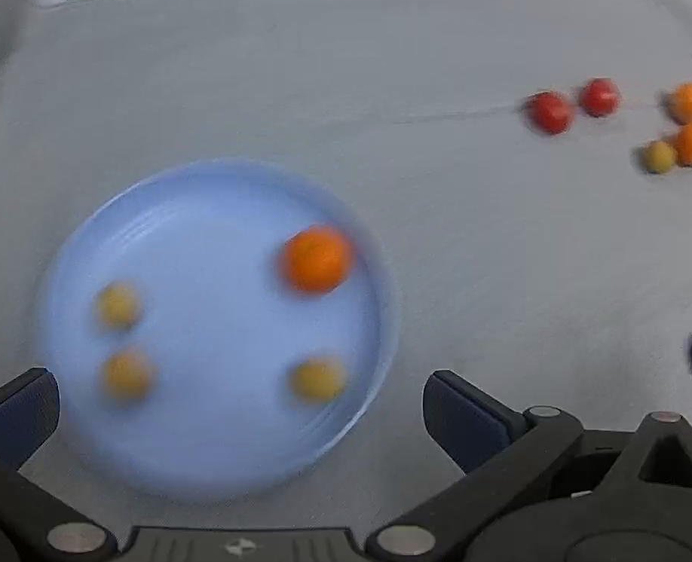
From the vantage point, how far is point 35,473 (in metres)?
0.262

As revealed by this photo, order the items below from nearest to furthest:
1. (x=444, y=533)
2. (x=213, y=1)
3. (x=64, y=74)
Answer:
(x=444, y=533), (x=64, y=74), (x=213, y=1)

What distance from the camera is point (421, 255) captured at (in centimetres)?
35.2

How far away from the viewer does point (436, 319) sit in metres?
0.333

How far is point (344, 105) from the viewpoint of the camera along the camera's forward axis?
40.3 cm

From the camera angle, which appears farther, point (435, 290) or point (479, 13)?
point (479, 13)

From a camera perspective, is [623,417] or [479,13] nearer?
[623,417]

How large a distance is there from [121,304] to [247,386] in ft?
0.273

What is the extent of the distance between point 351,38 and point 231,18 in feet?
0.348

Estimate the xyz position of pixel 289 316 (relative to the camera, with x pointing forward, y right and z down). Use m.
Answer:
(0.318, -0.032, 0.020)

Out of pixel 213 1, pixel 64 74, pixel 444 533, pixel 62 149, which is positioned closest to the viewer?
pixel 444 533

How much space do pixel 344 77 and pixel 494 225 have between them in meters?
0.163

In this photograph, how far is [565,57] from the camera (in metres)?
0.445

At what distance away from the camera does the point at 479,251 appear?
1.170 feet

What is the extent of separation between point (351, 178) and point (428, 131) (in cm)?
7.3

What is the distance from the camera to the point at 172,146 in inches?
14.69

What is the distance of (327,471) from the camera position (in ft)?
0.946

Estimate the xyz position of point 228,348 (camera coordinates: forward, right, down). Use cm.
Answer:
(30.7, -6.5, 3.8)

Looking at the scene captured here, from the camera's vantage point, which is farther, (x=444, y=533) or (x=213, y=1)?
(x=213, y=1)

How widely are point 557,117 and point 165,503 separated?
37.2cm

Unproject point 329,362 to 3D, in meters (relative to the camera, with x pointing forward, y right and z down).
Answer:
(0.294, -0.008, 0.043)

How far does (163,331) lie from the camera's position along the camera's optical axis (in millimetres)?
306

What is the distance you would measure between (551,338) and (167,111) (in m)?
0.311
